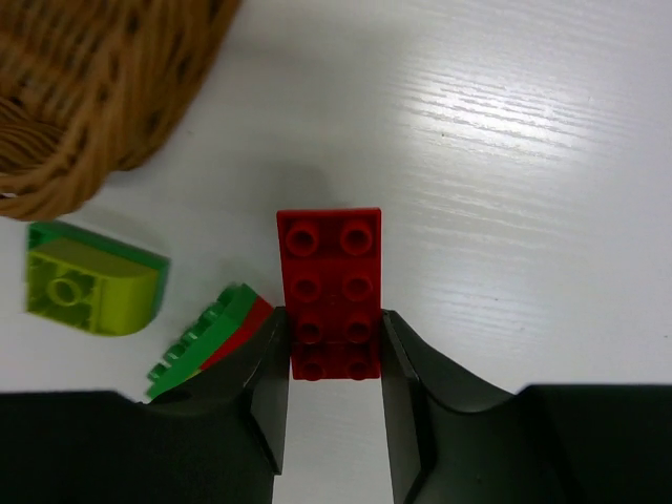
- Would you mind estimating how wide the red lego near (x=330, y=247) is?
1) 6 cm 2) 1 cm 3) 3 cm 4) 2 cm
- 3
- Where along the depth axis is the red lego near (x=330, y=247), counting from the camera?
1) 13 cm 2) 27 cm 3) 7 cm
- 1
